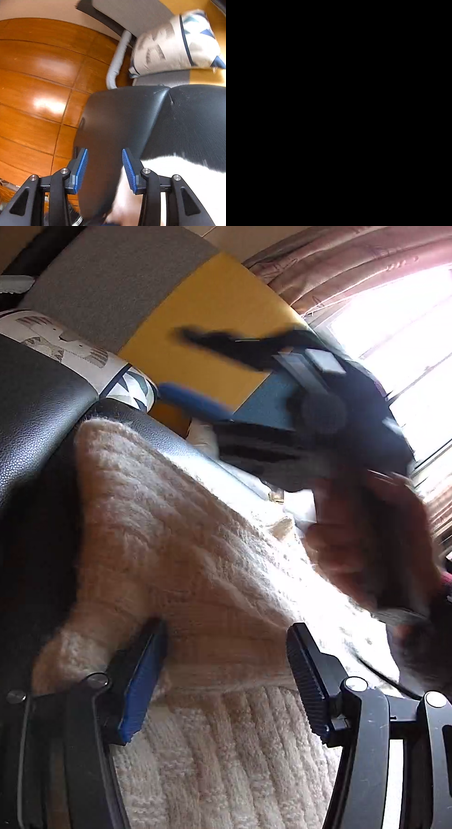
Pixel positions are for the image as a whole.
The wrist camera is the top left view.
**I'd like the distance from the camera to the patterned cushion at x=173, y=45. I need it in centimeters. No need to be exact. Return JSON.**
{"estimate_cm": 28}

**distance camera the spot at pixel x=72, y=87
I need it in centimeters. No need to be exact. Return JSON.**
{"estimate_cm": 101}

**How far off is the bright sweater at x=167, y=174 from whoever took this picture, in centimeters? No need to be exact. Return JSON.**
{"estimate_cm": 13}

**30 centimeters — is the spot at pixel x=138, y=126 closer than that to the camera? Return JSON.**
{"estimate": true}

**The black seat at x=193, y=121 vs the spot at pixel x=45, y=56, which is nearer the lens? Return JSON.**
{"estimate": "black seat at x=193, y=121"}

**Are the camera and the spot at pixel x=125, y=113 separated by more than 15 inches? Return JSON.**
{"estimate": false}

